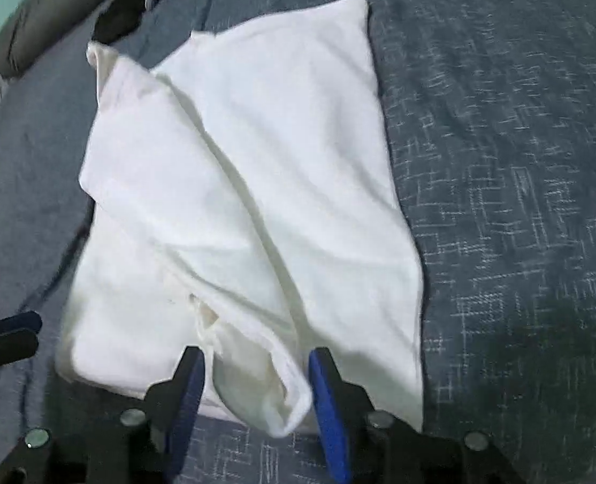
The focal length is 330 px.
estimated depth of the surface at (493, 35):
17.4 cm
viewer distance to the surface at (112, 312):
19.0 cm
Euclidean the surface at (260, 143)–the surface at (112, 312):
14.7 cm
